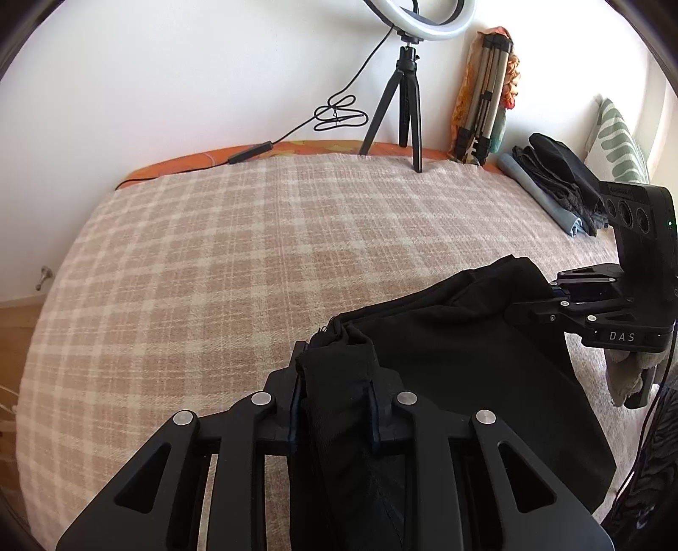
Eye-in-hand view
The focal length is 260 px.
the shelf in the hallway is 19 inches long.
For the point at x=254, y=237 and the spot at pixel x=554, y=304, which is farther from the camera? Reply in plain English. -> The farther one is the point at x=254, y=237.
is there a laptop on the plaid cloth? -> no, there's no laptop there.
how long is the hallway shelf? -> the hallway shelf is 19 inches long.
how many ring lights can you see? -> there's one ring light.
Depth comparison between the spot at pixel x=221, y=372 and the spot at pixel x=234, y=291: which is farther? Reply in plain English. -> The spot at pixel x=234, y=291 lies farther out.
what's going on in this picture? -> two black grippers are holding a piece of black fabric over a surface covered with a beige plaid cloth, with a ring light on a stand and some folded clothes near the wall.
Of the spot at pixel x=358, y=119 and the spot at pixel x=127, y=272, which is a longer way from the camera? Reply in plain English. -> The spot at pixel x=358, y=119 is further.
